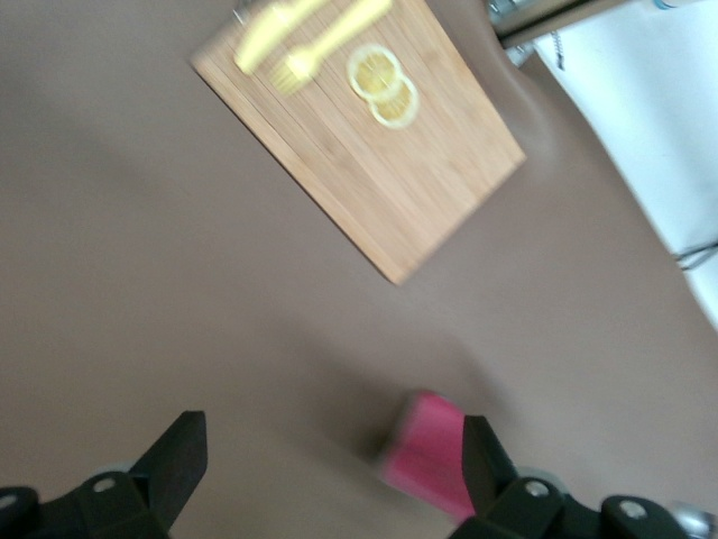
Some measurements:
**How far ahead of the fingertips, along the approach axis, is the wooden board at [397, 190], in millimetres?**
370mm along the approach axis.

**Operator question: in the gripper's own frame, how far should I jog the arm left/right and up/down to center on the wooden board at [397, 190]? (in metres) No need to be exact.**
The gripper should go 0.05m to the right and 0.13m up.

